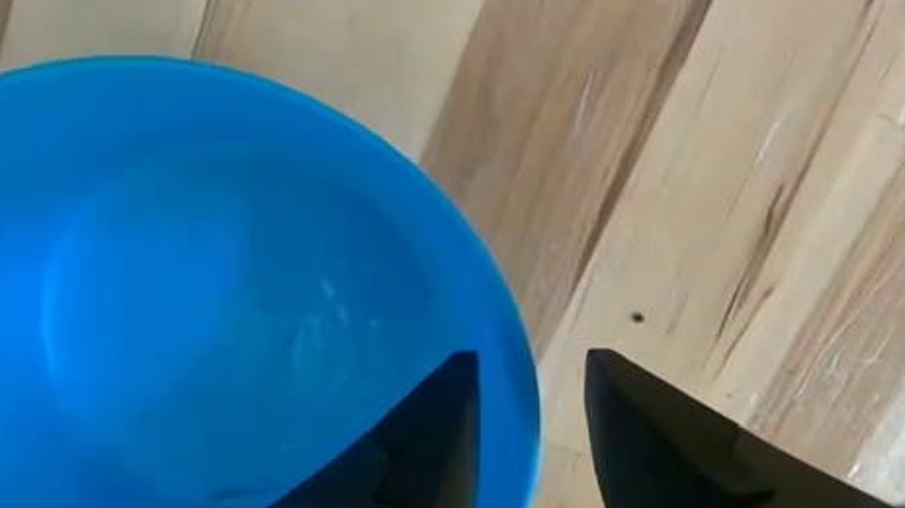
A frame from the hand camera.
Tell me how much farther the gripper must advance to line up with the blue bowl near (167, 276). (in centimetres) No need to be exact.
4

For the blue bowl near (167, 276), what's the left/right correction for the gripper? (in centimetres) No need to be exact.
left: 8

